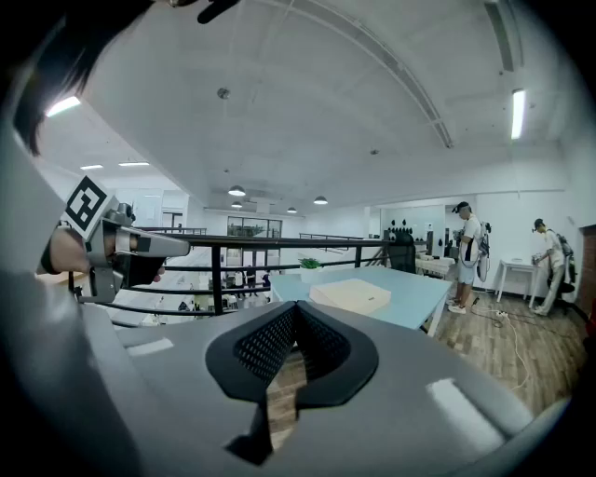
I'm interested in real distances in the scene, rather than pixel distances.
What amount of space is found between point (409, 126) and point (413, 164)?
124.3 cm

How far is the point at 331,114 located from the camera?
226.1 cm

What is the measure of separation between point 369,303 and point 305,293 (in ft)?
1.07

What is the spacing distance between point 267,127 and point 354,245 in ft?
10.27

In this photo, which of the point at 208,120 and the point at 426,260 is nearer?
the point at 426,260

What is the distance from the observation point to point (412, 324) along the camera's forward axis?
0.38 metres

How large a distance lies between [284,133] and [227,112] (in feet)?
4.50

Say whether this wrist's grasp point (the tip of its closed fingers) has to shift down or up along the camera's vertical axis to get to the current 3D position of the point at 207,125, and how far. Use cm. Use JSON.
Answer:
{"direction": "up", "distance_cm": 249.1}

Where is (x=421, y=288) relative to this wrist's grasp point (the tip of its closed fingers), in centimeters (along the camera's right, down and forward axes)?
(79.5, 29.6, 60.1)

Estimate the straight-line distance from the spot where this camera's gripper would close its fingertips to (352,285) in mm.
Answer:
653

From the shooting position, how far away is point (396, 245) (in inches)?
60.73

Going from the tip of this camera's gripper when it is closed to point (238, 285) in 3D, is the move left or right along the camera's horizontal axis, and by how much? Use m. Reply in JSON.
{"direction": "left", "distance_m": 3.015}

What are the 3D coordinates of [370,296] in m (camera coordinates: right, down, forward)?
(0.297, 0.261, 0.525)

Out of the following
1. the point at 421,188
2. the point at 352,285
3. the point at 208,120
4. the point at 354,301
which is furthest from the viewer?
the point at 421,188

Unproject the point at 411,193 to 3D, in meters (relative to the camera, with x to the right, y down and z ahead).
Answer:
(3.023, -1.110, 3.139)

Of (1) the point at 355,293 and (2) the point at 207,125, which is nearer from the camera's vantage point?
(1) the point at 355,293

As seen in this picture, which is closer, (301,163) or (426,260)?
(426,260)

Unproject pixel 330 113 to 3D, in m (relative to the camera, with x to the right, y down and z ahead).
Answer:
(0.611, -2.396, 2.243)

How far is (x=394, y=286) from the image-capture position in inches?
30.92

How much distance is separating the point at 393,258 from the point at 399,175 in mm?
3266

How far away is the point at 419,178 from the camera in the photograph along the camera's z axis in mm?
2886

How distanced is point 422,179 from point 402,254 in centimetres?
285.8

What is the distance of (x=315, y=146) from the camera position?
3.47m

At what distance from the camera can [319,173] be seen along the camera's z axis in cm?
514.6

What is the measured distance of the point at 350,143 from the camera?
10.460 feet

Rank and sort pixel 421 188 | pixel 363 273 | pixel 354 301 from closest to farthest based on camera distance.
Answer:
pixel 354 301 < pixel 363 273 < pixel 421 188

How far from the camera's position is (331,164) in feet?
14.43
